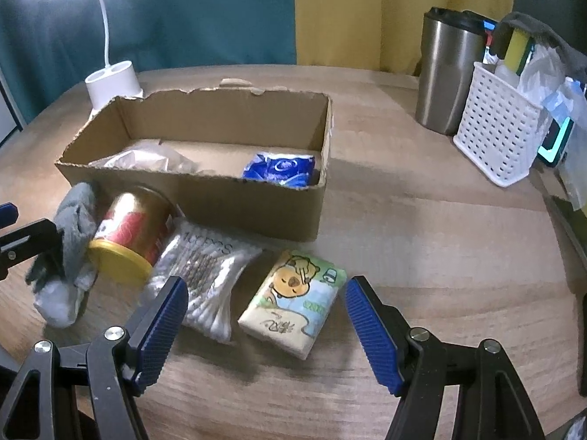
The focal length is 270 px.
Q: Which lies at the greater depth: the steel tumbler or the glove?
A: the steel tumbler
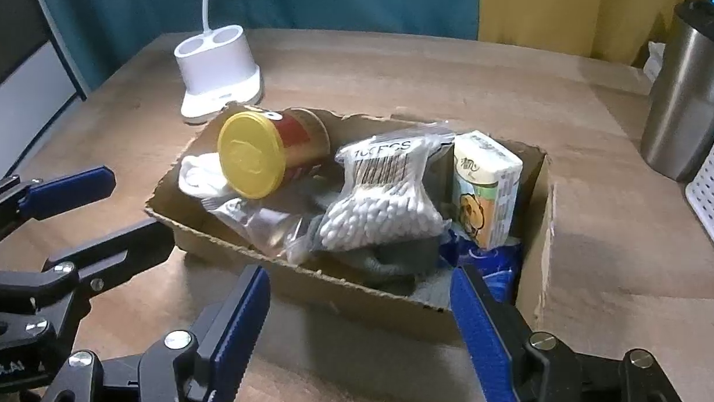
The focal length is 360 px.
Q: Which lies at the greater depth: the tissue pack or the table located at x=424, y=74?
A: the table
